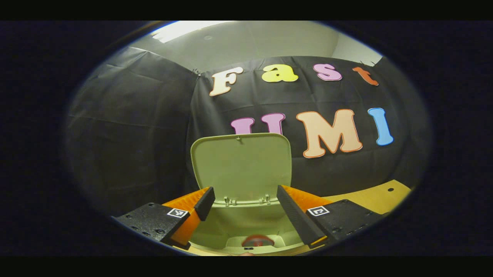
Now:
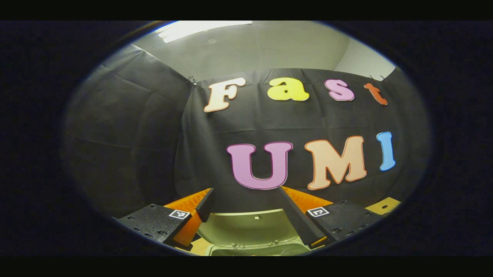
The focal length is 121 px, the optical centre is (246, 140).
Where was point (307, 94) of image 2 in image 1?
[296, 76]
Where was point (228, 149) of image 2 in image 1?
[232, 123]
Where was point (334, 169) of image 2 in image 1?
[327, 138]
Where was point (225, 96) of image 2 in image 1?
[227, 82]
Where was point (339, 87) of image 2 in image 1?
[326, 69]
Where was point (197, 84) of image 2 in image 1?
[201, 75]
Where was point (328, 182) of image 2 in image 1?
[323, 151]
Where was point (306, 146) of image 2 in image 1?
[298, 116]
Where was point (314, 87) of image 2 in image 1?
[303, 71]
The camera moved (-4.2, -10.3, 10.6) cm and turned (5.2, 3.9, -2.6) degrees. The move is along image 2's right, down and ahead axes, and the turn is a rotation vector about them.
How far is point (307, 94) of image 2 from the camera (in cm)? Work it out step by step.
In image 1: (296, 76)
Lens distortion: too large to triangulate
Estimated depth ≈ 57.3 cm
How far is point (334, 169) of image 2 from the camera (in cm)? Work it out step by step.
In image 1: (327, 138)
Lens distortion: too large to triangulate
Estimated depth ≈ 43.5 cm
